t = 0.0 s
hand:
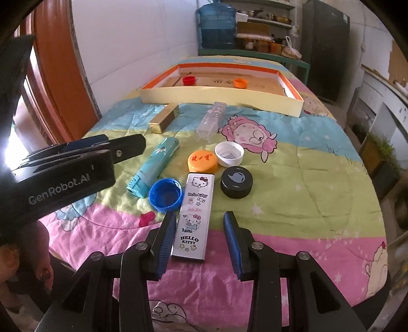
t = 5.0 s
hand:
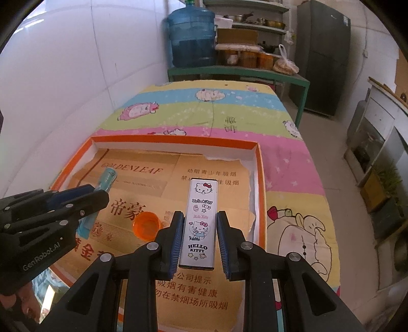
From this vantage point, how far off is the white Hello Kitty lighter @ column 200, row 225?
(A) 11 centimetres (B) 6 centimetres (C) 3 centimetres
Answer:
A
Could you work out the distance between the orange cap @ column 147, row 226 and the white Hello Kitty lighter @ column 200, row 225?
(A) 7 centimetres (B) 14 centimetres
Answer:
A
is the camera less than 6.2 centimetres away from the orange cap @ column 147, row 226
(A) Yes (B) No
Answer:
B
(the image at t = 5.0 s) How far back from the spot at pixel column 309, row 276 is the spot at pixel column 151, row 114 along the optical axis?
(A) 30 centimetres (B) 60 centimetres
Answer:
A
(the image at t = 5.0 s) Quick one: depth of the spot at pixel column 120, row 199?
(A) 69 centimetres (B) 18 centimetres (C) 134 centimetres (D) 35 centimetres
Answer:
B
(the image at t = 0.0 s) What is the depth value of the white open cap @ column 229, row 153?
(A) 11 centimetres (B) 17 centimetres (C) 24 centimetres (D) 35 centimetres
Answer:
B
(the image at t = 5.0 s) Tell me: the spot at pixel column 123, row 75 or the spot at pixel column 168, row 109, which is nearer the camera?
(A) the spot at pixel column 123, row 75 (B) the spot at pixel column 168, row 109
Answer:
B
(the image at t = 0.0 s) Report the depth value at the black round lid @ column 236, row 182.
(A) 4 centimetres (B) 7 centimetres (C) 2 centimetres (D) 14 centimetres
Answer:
D
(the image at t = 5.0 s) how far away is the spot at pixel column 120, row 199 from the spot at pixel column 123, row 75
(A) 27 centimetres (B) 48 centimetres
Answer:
B
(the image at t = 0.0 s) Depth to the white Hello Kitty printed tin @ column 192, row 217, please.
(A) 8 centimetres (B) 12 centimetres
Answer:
B
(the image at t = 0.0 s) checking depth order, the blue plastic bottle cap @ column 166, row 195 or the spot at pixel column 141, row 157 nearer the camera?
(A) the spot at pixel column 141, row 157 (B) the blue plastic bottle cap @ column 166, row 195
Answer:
B
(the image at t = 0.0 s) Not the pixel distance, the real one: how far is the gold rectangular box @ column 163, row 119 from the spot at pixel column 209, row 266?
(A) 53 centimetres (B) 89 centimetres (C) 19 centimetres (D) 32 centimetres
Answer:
C
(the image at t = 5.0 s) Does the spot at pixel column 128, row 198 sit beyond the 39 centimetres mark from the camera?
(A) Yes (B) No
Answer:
B
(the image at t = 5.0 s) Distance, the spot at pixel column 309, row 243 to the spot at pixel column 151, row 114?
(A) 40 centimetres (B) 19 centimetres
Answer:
A
